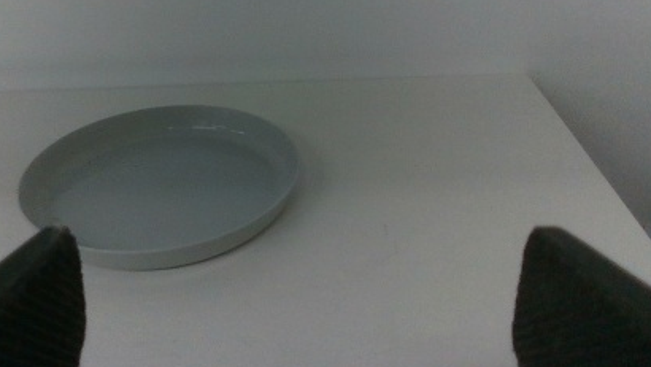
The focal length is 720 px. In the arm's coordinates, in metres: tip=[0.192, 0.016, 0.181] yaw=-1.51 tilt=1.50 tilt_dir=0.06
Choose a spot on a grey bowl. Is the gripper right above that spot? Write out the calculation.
Grey bowl: pixel (164, 186)
Going straight down, the gripper lands: below the image
Offset right in the image ≈ -0.077 m
Offset up in the image ≈ 0.328 m
Image right, in the arm's axes = (cos(yaw), sin(yaw)) = (cos(-1.51), sin(-1.51)) = (0.061, -0.998)
Image up, in the arm's axes = (-sin(yaw), cos(yaw)) = (0.998, 0.061)
Move = offset right × image right + offset up × image up = -0.077 × (0.061, -0.998) + 0.328 × (0.998, 0.061) = (0.323, 0.097) m
Goal = tip + move = (0.192, 0.016) + (0.323, 0.097) = (0.515, 0.113) m
Distance to move = √(0.323² + 0.097²) = 0.337 m
Lined up (within 0.02 m)? 0.337 ≥ 0.02, so no
